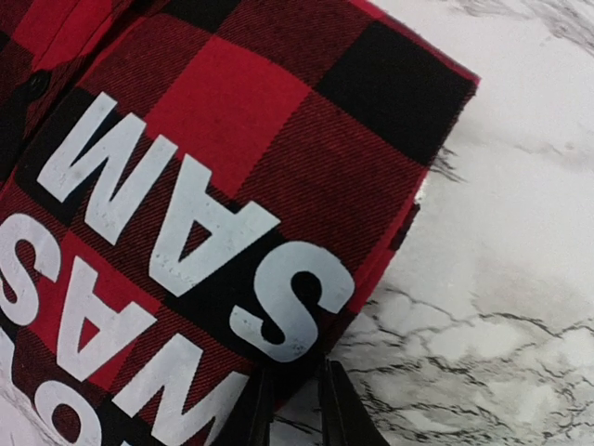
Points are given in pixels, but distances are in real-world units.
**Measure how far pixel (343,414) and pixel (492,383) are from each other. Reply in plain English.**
The segment joining pixel (343,414) and pixel (492,383) has a length of 60 mm.

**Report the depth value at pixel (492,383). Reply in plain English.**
Pixel (492,383) has a depth from the camera of 84 mm.

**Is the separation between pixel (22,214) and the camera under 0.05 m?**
No

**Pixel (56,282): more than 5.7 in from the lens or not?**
No

